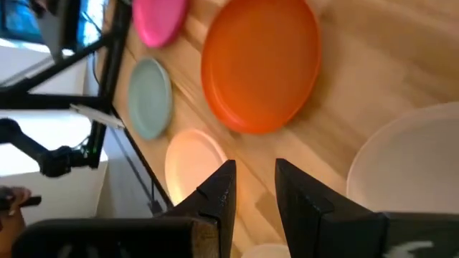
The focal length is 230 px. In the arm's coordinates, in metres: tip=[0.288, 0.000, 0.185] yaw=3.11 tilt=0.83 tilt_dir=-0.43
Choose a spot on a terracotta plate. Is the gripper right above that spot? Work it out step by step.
Terracotta plate: pixel (262, 64)
Spot straight below the gripper: (373, 138)
Error right in the image ≈ -0.139 m
Error up in the image ≈ 0.095 m
Image right, in the arm's axes = (cos(yaw), sin(yaw)) = (cos(3.11), sin(3.11)) = (-1.000, 0.032)
Image up, in the arm's axes = (-sin(yaw), cos(yaw)) = (-0.032, -1.000)
Move = error right × image right + error up × image up = -0.139 × (-1.000, 0.032) + 0.095 × (-0.032, -1.000) = (0.136, -0.099) m
Goal = tip + move = (0.288, 0.000) + (0.136, -0.099) = (0.424, -0.099) m
Length of the move = √(0.136² + (-0.099)²) = 0.168 m
Lined up (within 0.02 m)? 0.168 ≥ 0.02, so no
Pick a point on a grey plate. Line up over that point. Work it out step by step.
Grey plate: pixel (415, 165)
Spot straight below the gripper: (373, 138)
Error right in the image ≈ 0.037 m
Error up in the image ≈ -0.024 m
Image right, in the arm's axes = (cos(yaw), sin(yaw)) = (cos(3.11), sin(3.11)) = (-1.000, 0.032)
Image up, in the arm's axes = (-sin(yaw), cos(yaw)) = (-0.032, -1.000)
Move = error right × image right + error up × image up = 0.037 × (-1.000, 0.032) + (-0.024) × (-0.032, -1.000) = (-0.036, 0.025) m
Goal = tip + move = (0.288, 0.000) + (-0.036, 0.025) = (0.252, 0.025) m
Length of the move = √((-0.036)² + 0.025²) = 0.044 m
Lined up before the move (within 0.02 m)? 0.044 ≥ 0.02, so no
